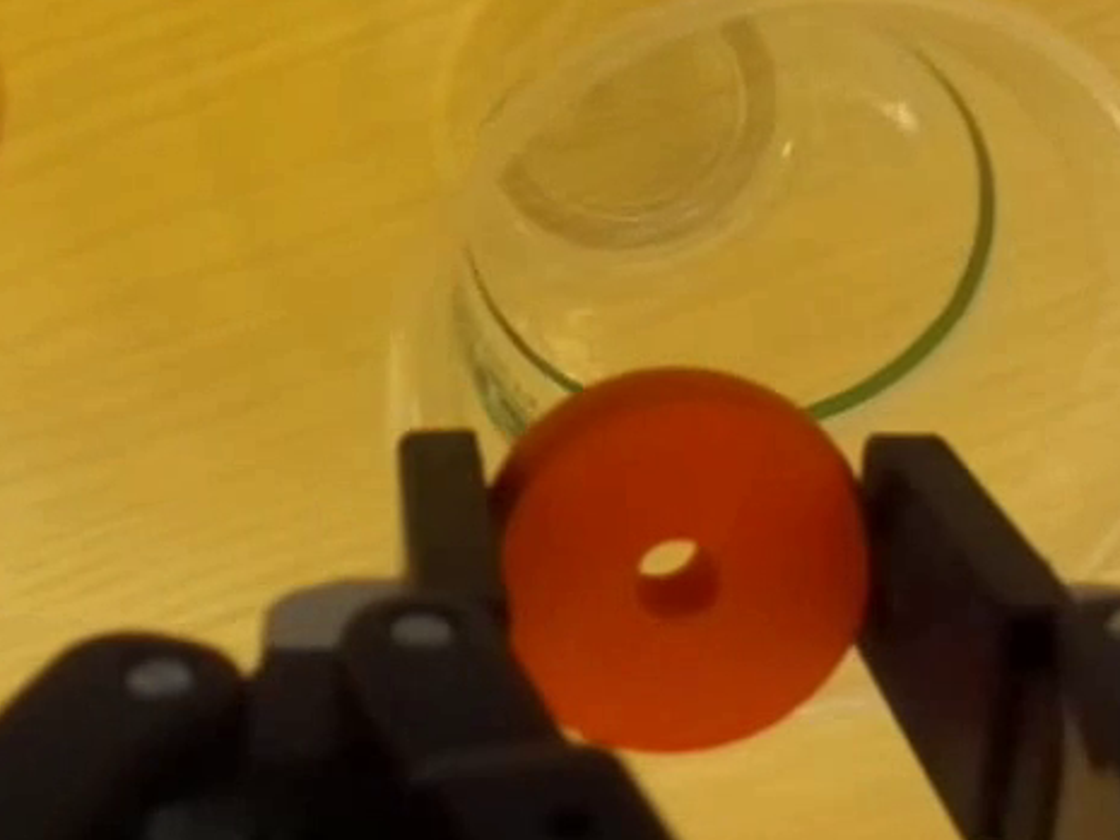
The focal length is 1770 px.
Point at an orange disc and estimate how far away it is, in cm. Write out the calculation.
Location: (678, 484)
Opposite edges: (654, 372), (714, 746)
Size in the image = sqrt((714 - 654)**2 + (746 - 372)**2) = 379 px
True size ~ 3.7 cm
Depth = focal length * true size / size in the image = 1770 * 3.7 / 379 = 17.3 cm
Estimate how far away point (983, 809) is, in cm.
13.8
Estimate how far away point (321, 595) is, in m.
0.145
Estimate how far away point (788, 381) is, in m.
0.322
